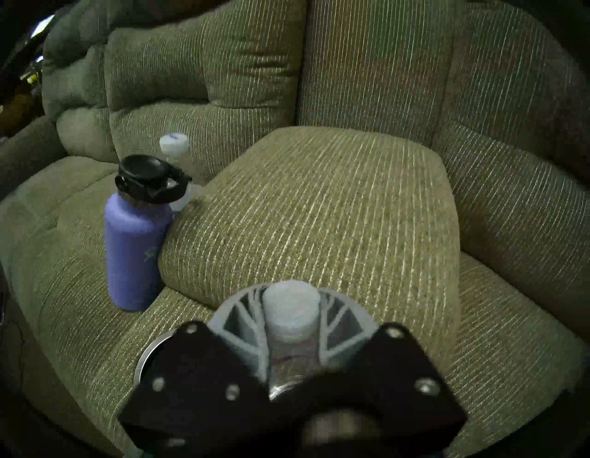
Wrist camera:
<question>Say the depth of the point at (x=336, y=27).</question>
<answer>38.2cm</answer>
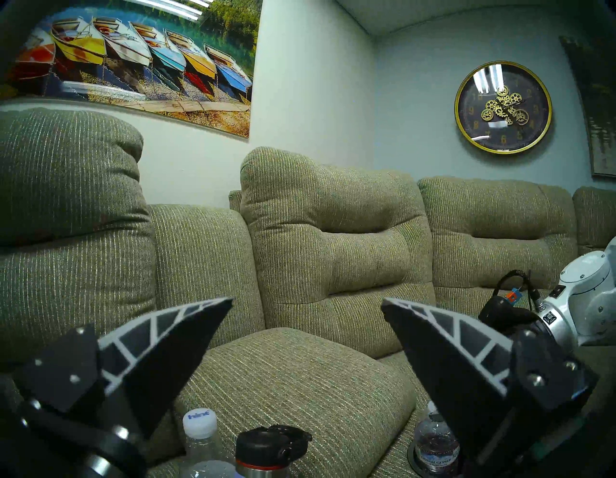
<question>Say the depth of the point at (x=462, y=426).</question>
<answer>5.8cm</answer>
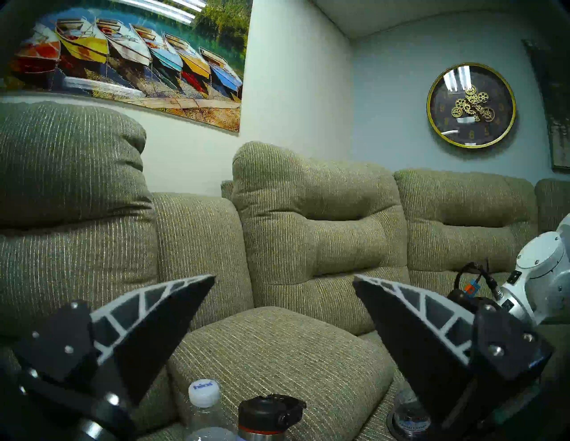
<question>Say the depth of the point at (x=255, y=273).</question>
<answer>67.0cm</answer>
